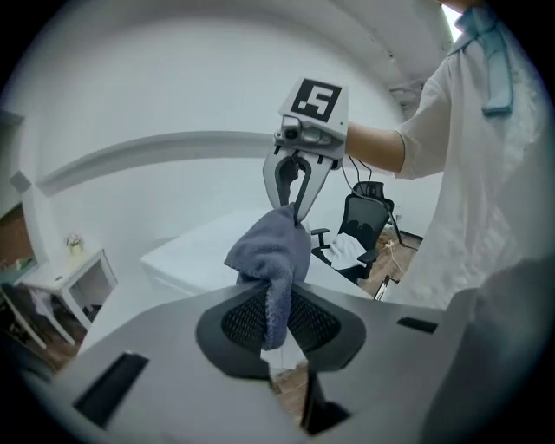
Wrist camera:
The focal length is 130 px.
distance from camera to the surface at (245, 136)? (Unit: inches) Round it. 36
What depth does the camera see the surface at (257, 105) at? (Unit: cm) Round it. 78
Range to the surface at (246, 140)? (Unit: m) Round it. 0.95
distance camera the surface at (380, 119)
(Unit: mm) 1415
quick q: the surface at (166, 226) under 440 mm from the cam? no
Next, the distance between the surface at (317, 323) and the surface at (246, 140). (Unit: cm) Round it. 116
